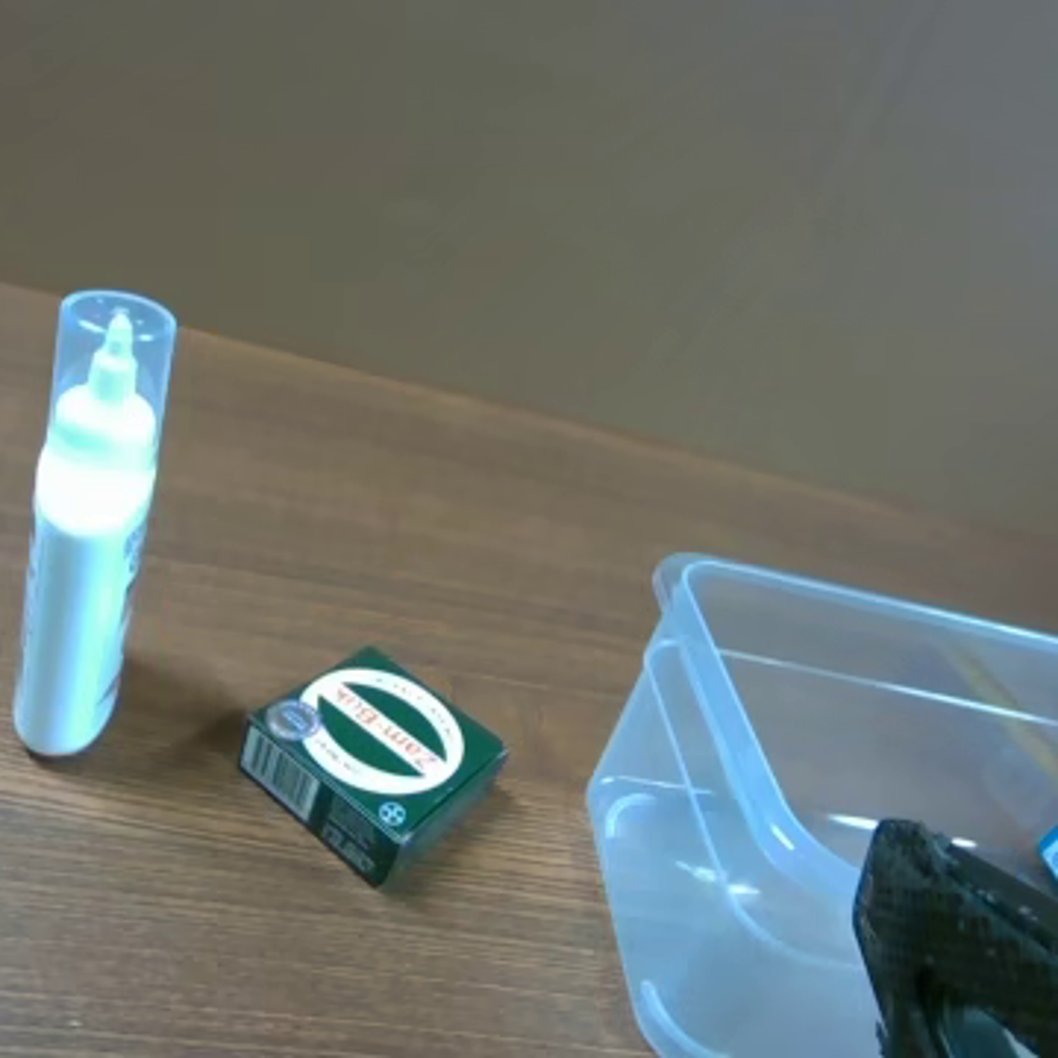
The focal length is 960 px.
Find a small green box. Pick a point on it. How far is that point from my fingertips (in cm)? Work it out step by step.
Where the fingertips would meet: pixel (397, 868), depth ≈ 9.5 cm
Small green box: pixel (368, 753), depth ≈ 29.9 cm
Ahead = object depth - fingertip depth = 29.9 - 9.5 = 20.4 cm
Right of the fingertips ≈ -1.1 cm
Down from the fingertips ≈ 3.6 cm
Distance = sqrt(ahead^2 + right^2 + down^2) = sqrt(20.4^2 + (-1.1)^2 + 3.6^2) = 20.7 cm
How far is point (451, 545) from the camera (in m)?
0.465
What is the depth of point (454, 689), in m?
0.377
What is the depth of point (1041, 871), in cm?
38.1
